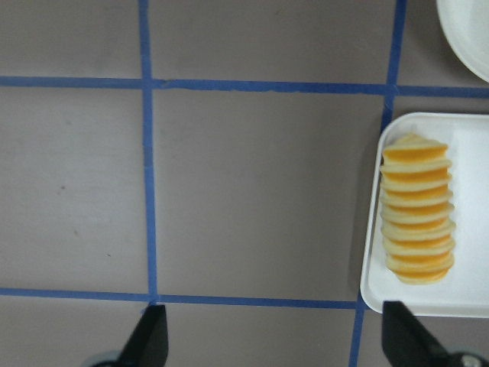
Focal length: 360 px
- Right or left: which way to slide the gripper toward the plate located at x=461, y=294?
- right
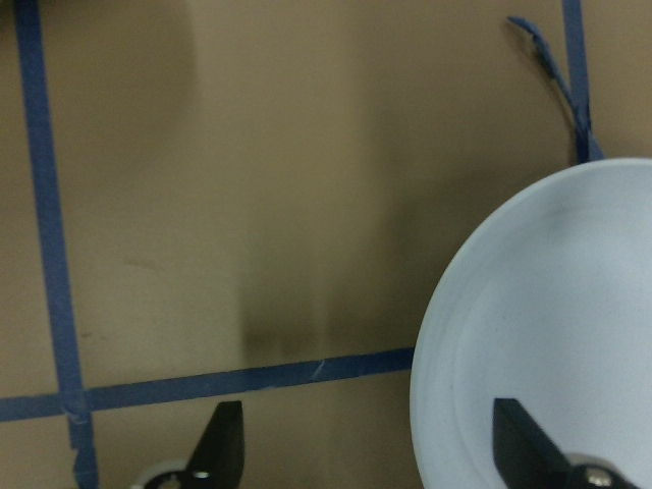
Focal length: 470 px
- Right or left: which way to slide the gripper toward the plate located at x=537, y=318?
- right
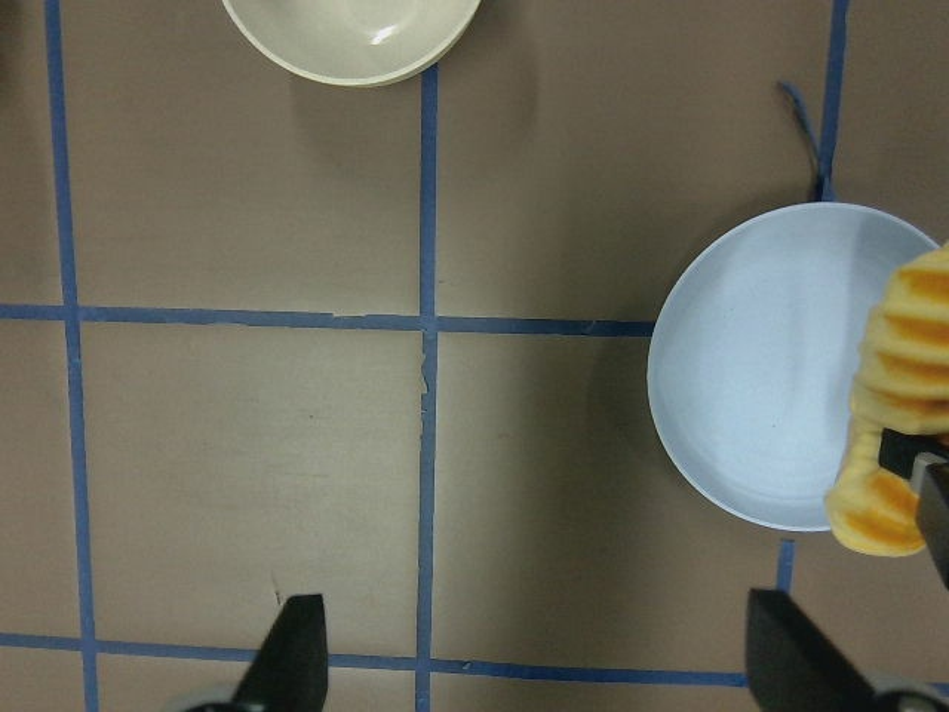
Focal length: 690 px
- Right or left: which way to slide the gripper toward the plate located at x=759, y=327?
- right
